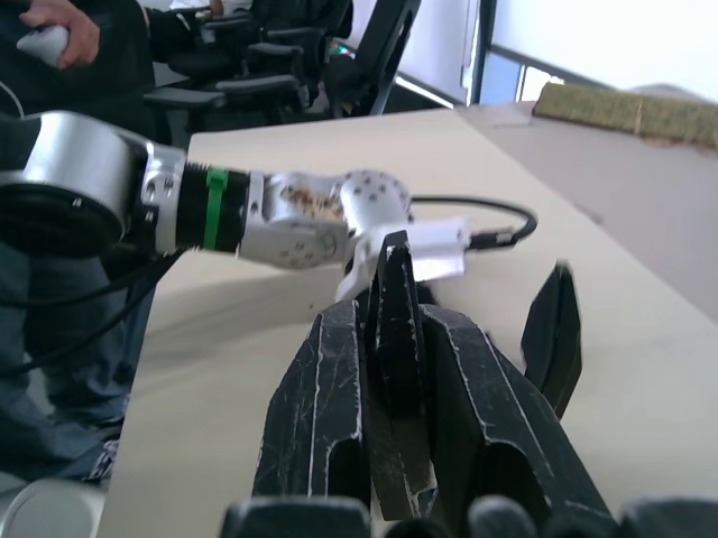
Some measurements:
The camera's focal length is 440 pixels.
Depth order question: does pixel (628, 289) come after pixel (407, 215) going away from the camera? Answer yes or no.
Yes
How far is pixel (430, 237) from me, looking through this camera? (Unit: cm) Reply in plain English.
Relative to the camera, pixel (430, 237) sits at a depth of 20.1 cm.
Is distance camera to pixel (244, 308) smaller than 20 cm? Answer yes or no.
No
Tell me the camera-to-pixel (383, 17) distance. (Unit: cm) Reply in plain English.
Looking through the camera, pixel (383, 17) is about 133.9 cm away.
